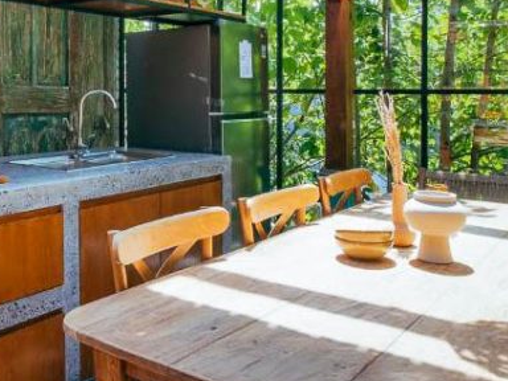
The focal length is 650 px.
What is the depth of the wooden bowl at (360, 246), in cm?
198.6
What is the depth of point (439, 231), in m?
1.97
